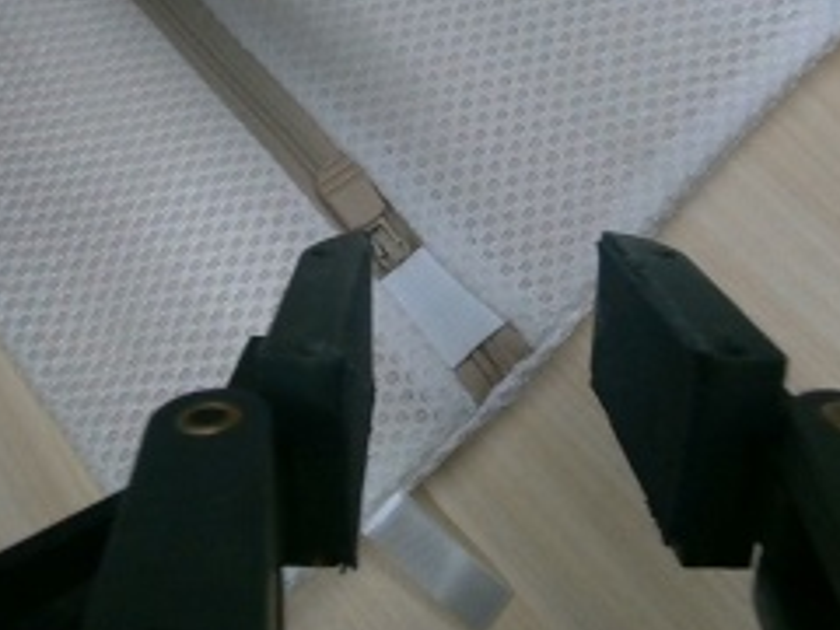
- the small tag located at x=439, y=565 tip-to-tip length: 3.0 centimetres
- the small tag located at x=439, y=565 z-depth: 15.1 centimetres
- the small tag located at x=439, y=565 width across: 1.2 centimetres
